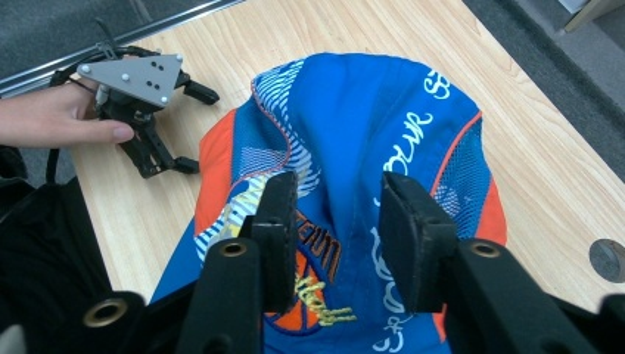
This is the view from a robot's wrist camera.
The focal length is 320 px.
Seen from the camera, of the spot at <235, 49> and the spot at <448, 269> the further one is the spot at <235, 49>.
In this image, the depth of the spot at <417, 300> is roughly 7.3 centimeters.
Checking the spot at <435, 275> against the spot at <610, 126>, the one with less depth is the spot at <435, 275>.
